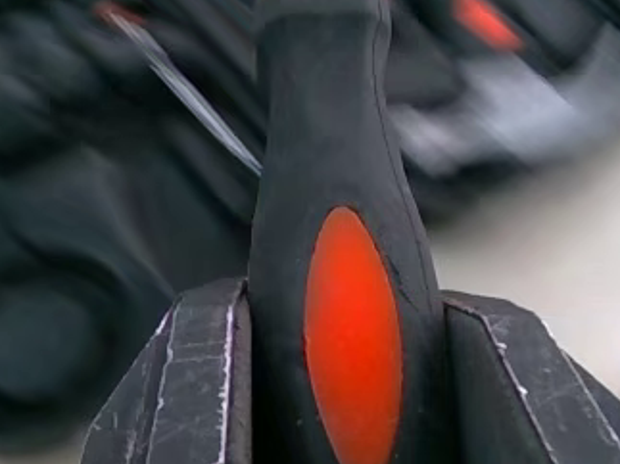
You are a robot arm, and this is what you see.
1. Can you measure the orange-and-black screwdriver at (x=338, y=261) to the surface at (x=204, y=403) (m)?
0.027
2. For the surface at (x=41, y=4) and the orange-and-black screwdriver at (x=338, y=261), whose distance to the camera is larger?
surface at (x=41, y=4)
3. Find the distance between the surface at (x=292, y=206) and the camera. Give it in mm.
90
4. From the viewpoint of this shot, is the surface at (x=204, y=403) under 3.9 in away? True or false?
True
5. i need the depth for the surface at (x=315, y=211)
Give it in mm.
88
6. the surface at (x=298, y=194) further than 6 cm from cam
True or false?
True
